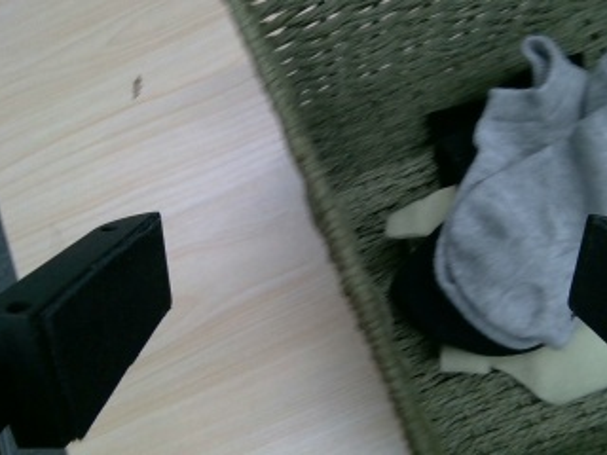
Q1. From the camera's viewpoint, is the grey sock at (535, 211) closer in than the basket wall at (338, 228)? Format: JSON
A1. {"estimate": false}

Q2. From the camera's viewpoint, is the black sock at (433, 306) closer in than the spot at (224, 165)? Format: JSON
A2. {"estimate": true}

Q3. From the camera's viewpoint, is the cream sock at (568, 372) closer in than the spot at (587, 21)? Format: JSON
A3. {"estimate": true}

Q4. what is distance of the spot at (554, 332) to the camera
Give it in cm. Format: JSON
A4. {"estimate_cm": 15.6}

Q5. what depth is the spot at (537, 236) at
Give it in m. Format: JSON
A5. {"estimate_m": 0.168}

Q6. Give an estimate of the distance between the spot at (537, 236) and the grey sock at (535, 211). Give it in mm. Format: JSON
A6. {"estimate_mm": 11}

